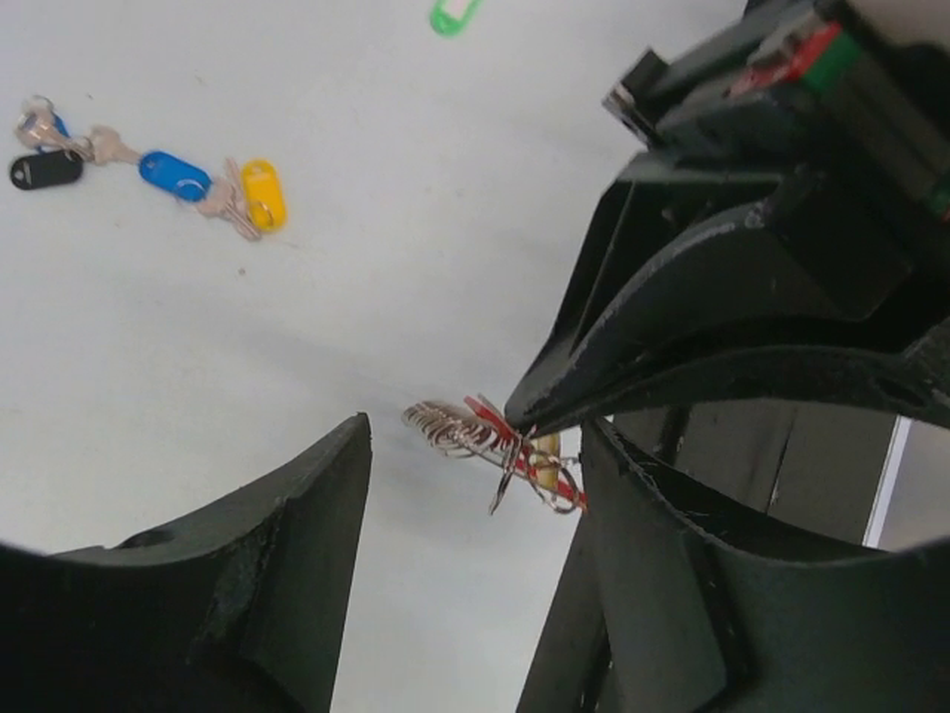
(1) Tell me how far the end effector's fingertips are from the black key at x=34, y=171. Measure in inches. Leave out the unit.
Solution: 15.1
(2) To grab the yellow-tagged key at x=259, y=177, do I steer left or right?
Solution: left
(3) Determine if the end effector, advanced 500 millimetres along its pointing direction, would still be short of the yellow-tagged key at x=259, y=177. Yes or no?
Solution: No
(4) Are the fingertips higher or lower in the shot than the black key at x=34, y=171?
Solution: Lower
